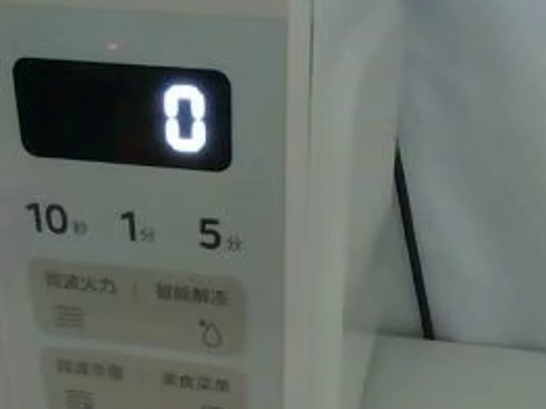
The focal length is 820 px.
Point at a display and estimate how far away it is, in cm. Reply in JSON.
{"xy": [106, 113], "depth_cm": 19.0}
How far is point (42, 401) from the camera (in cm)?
23.0
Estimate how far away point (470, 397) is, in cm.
47.4
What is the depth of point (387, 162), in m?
0.433
